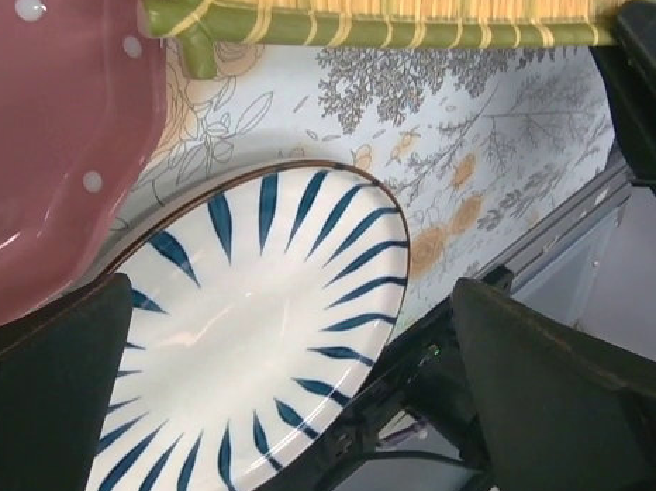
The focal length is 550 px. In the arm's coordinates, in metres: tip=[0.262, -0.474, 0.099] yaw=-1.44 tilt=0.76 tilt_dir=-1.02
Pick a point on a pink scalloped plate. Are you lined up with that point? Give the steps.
Pink scalloped plate: pixel (11, 116)
Going straight down, the gripper lands at: (178, 203)
Error right in the image ~ -0.041 m
Error up in the image ~ 0.041 m
Image right, in the arm's axes = (cos(yaw), sin(yaw)) = (cos(-1.44), sin(-1.44)) = (0.130, -0.991)
Image up, in the arm's axes = (-sin(yaw), cos(yaw)) = (0.991, 0.130)
Move = error right * image right + error up * image up = -0.041 * (0.130, -0.991) + 0.041 * (0.991, 0.130) = (0.035, 0.046) m
New position = tip + move = (0.262, -0.474) + (0.035, 0.046) = (0.297, -0.428) m
Distance to move = sqrt(0.035**2 + 0.046**2) = 0.058 m
Lined up (within 0.02 m)? 0.058 >= 0.02, so no
